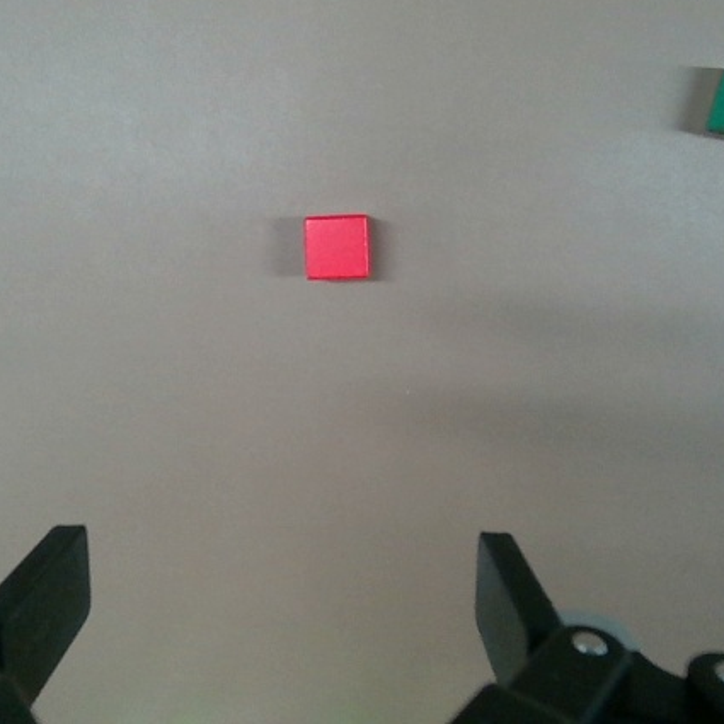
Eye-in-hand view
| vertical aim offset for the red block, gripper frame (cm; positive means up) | +9.6 |
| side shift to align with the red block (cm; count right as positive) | +2.0 |
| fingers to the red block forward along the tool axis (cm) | 36.4 |
